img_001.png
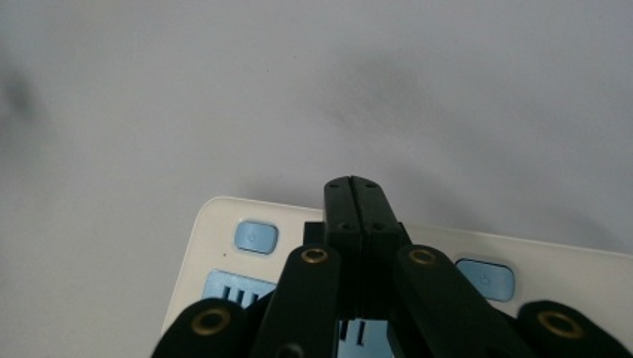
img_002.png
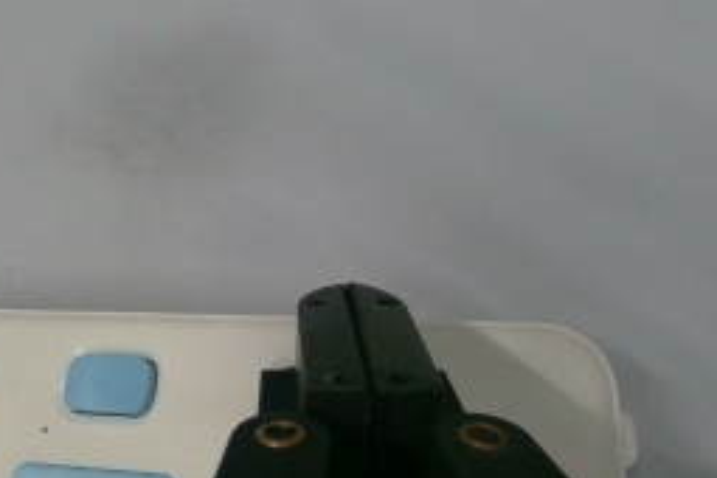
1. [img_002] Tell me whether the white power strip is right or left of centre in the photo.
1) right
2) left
1
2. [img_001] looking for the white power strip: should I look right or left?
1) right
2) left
1
